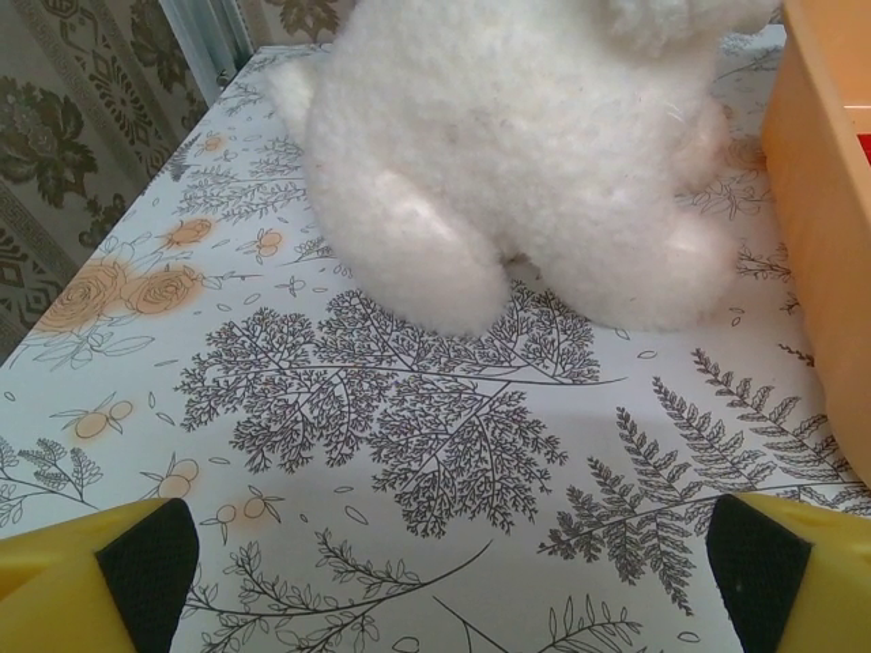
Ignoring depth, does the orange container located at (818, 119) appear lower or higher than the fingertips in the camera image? The orange container located at (818, 119) is higher in the camera image.
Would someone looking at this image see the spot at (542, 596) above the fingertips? No.
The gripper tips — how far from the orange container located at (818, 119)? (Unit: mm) It measures 168 mm.
